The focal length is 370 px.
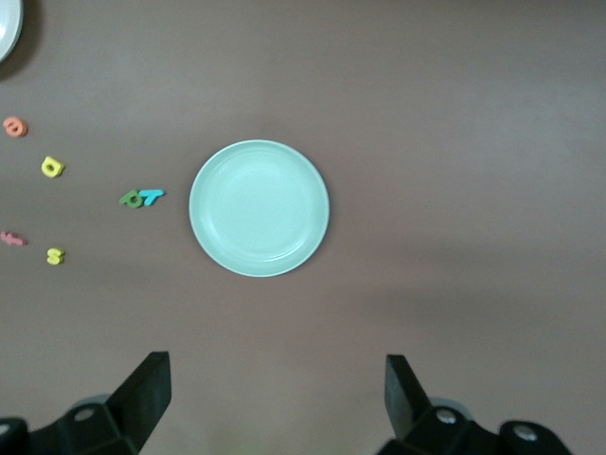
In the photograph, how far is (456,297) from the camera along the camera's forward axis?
1.876ft

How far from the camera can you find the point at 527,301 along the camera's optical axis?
572 mm

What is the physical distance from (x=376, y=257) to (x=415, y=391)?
0.449m

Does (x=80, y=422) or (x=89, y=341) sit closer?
(x=80, y=422)

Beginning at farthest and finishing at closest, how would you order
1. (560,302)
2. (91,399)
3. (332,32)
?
(91,399) → (560,302) → (332,32)

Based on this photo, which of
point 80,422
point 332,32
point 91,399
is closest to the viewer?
point 80,422

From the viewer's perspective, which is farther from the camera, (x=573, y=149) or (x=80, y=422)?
(x=573, y=149)

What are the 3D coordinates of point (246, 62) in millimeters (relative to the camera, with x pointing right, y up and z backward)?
(-81, 232, -506)

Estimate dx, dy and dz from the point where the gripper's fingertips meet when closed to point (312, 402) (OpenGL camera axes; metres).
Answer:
(0.024, -0.232, -0.450)

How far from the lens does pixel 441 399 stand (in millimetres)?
605

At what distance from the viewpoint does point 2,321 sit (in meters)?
0.592

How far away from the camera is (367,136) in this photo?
1.722ft

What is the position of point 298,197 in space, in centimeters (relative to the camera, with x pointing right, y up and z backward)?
(-1.0, 4.6, -53.7)

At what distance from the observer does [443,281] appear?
22.32 inches

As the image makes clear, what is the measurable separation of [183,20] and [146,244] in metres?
0.325

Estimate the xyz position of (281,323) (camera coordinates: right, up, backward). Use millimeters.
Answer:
(-38, -151, -586)

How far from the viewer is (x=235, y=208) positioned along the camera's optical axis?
0.543 metres

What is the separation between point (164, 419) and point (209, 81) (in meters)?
0.558

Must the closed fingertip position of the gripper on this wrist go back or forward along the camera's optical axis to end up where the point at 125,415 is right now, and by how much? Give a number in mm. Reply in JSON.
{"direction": "back", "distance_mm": 50}

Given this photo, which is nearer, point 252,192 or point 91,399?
point 252,192

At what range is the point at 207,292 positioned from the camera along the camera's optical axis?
0.577m

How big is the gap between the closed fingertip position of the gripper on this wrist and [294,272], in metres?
0.404

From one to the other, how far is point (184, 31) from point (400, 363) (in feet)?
1.724

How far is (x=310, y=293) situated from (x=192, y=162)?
0.265 m

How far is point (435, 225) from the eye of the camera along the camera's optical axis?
1.803 feet

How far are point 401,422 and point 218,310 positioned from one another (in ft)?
1.624

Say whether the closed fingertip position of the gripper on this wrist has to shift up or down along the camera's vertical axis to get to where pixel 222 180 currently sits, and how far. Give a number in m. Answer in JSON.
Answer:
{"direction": "up", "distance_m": 0.130}
